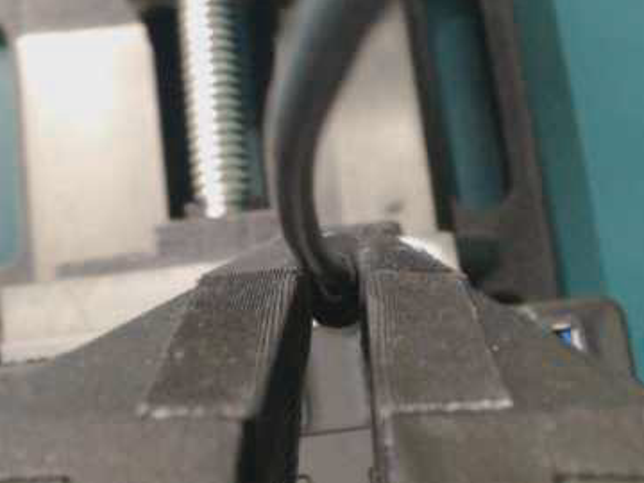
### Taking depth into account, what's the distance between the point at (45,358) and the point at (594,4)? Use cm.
18.4 centimetres

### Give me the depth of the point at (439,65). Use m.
0.322 metres

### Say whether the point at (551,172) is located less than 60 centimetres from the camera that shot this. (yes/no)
yes

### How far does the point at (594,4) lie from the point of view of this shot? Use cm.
32.3 centimetres

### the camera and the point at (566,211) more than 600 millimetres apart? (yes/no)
no

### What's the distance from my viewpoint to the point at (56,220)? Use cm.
28.2 centimetres

